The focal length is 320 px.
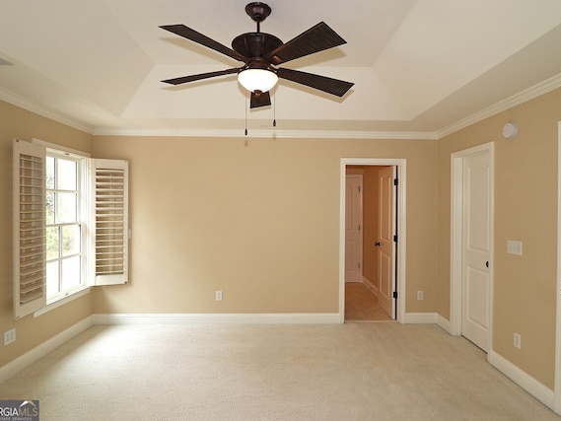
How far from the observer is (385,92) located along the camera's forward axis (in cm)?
341

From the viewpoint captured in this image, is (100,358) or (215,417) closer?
(215,417)

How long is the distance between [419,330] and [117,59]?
440 cm

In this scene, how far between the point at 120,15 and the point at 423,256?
4144mm

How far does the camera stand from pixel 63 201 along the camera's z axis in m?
3.77

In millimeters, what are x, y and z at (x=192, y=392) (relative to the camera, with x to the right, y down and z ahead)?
(-729, 1525, 2695)

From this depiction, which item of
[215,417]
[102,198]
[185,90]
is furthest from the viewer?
[102,198]

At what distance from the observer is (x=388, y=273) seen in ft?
14.8

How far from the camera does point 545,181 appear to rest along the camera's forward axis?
8.08 ft

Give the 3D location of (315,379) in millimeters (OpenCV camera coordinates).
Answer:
(316, 1525, 2875)

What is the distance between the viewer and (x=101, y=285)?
4190 millimetres

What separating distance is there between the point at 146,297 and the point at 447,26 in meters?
4.32

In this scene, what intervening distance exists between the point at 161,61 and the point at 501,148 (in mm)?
3421

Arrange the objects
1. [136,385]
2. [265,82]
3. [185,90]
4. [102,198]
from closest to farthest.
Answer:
1. [265,82]
2. [136,385]
3. [185,90]
4. [102,198]

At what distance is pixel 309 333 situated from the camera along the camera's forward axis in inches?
153

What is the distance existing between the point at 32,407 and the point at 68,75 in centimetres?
262

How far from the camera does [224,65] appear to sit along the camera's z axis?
10.7 ft

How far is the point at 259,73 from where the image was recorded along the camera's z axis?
1.77 metres

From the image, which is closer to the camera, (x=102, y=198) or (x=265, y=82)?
(x=265, y=82)

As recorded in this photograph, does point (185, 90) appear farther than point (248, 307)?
No

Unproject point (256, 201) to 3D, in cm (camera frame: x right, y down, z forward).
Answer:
(-31, -12, 427)

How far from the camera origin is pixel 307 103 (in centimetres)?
354

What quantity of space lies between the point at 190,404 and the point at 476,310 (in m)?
3.08
